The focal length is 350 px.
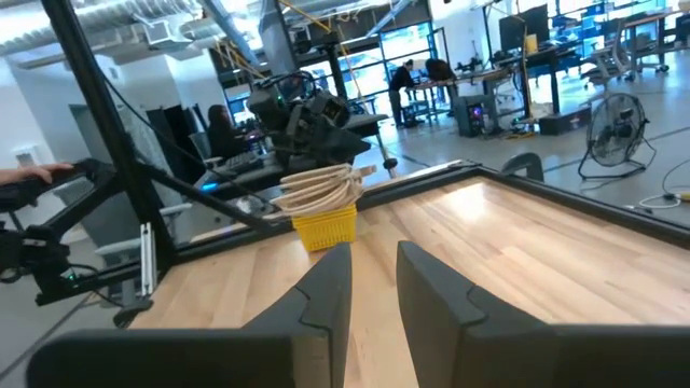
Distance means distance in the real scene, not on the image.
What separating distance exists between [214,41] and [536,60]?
4.376m

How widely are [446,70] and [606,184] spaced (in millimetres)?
3147

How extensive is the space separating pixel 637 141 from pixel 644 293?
129.09 inches

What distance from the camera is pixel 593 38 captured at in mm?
4524

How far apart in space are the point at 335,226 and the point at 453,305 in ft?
1.826

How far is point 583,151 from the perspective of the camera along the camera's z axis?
343.5 centimetres

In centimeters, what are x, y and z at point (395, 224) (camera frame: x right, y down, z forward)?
(10.2, 5.3, 67.1)

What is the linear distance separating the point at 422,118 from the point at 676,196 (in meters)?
3.969

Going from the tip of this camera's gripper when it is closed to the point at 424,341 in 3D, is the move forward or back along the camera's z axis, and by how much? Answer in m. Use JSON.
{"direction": "back", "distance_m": 0.027}

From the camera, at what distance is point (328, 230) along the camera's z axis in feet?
2.039

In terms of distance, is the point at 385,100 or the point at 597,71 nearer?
the point at 597,71

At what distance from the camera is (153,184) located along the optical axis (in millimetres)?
742

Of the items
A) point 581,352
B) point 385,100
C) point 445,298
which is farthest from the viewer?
point 385,100

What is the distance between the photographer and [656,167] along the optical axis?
2.695 meters

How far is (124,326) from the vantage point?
0.563 metres

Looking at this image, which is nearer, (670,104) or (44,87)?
(670,104)

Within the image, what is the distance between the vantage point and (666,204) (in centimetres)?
217.0

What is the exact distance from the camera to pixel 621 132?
9.153 ft

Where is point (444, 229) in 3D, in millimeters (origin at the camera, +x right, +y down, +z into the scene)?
(176, 55, 601)

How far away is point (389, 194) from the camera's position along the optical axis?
80.5cm

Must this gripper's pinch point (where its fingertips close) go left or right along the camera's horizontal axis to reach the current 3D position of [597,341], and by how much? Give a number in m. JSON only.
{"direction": "right", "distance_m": 0.016}

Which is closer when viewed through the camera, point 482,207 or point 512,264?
point 512,264

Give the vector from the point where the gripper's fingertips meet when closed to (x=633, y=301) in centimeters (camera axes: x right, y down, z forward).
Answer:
(27.6, 8.4, 23.2)

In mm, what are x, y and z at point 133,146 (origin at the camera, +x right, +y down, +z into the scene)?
(-422, -103, 705)

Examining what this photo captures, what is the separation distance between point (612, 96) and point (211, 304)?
340.8cm

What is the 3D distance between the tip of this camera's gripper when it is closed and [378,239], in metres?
0.523

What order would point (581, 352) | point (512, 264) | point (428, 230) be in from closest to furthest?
point (581, 352), point (512, 264), point (428, 230)
